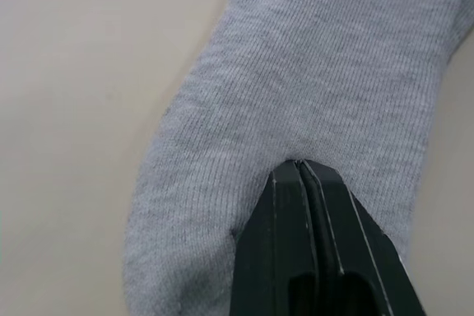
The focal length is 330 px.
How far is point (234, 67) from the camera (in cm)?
9.4
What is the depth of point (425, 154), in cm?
9.2
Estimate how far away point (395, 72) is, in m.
0.098
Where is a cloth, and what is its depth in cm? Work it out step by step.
Position in the image: (321, 66)
Edges: (175, 97), (417, 182)
Span in the image = sqrt((417 - 175)**2 + (182 - 97)**2) = 256 px
Physical span ~ 7.2 cm
Depth = focal length * physical span / span in the image = 330 * 7.2 / 256 = 9.3 cm
